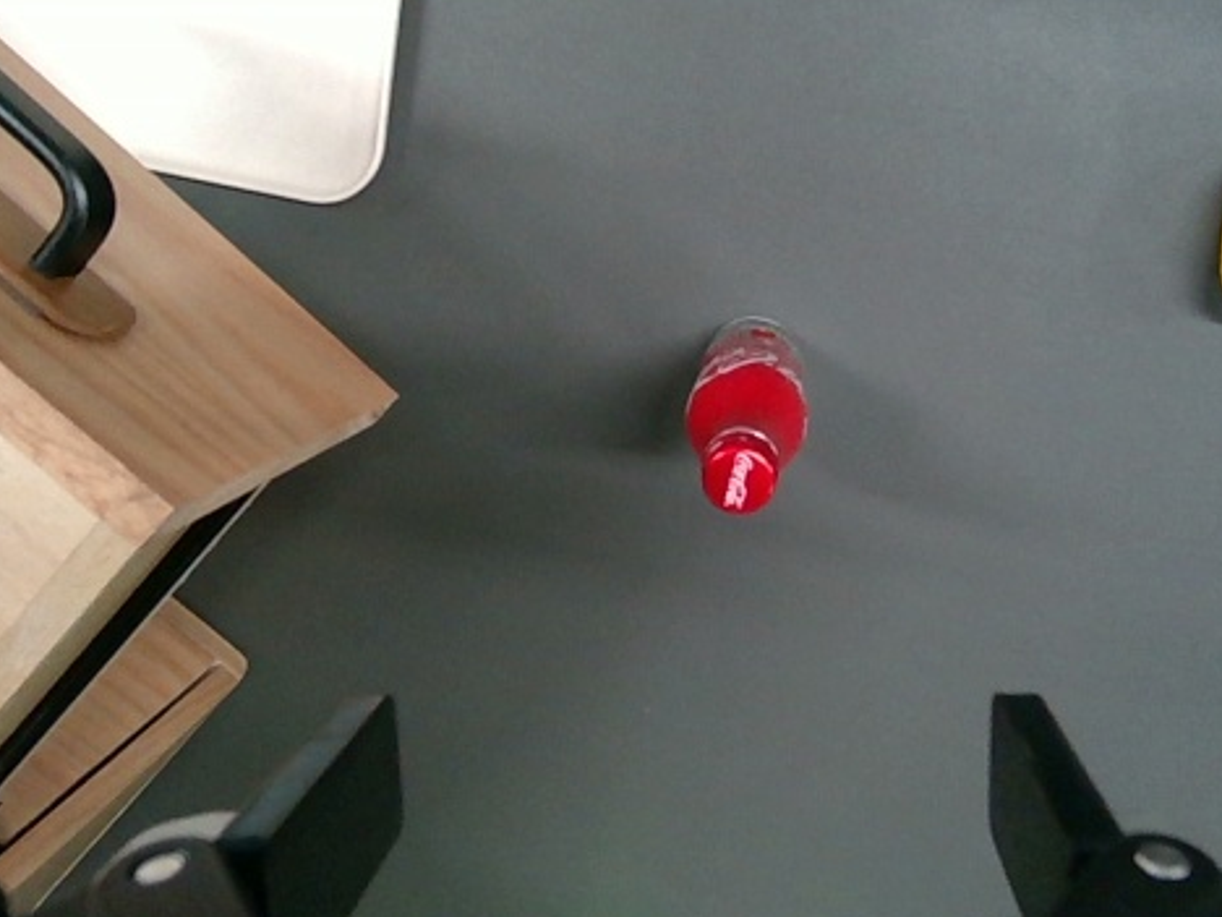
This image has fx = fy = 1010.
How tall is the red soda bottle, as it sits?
18.9 cm

